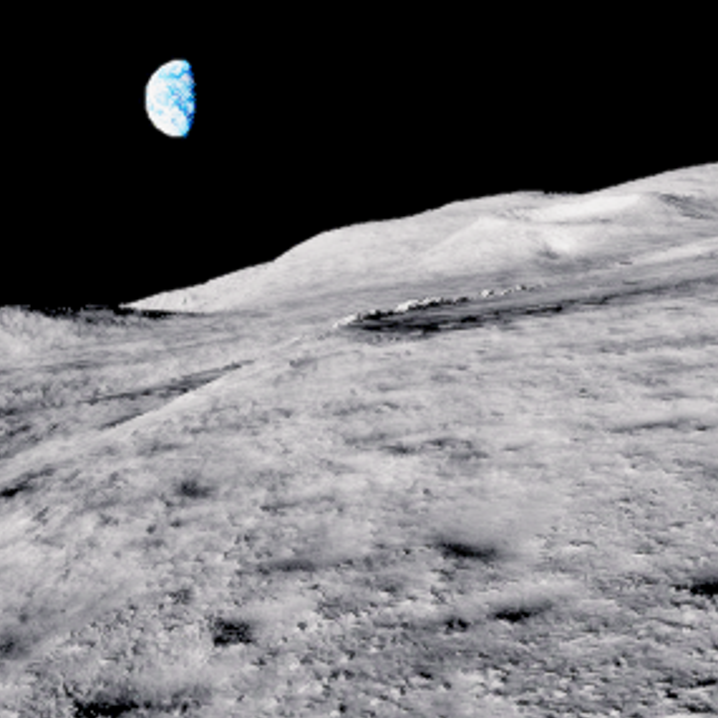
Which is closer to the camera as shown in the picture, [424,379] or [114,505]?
[114,505]

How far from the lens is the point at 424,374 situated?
14648mm

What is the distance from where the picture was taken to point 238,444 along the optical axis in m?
13.8

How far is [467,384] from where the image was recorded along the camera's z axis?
1294 cm

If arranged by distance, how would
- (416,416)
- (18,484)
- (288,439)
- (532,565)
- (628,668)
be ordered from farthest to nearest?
(18,484) > (288,439) > (416,416) > (532,565) > (628,668)

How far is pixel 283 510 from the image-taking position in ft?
30.6

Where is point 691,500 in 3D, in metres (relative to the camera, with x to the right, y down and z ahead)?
(2.71, 1.16, 6.20)

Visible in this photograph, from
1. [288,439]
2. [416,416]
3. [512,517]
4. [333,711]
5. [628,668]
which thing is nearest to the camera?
[628,668]

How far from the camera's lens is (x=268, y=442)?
1322 cm

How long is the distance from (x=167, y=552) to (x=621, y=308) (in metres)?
10.0

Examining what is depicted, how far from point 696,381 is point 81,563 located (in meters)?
7.59

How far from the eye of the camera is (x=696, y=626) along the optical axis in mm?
4235

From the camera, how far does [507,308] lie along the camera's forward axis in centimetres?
2298

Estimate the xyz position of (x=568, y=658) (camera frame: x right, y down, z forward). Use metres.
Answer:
(1.17, 1.67, 4.29)

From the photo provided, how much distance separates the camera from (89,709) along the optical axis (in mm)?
5605

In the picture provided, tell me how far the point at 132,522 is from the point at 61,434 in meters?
48.3

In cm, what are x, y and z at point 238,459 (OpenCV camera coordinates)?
(-177, 159, 1267)

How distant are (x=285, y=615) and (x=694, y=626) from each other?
10.5 ft

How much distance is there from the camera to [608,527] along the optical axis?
614cm

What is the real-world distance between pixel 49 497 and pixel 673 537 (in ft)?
39.1

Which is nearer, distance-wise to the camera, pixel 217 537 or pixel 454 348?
pixel 217 537

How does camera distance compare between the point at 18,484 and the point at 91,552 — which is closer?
the point at 91,552

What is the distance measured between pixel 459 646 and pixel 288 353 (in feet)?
60.8
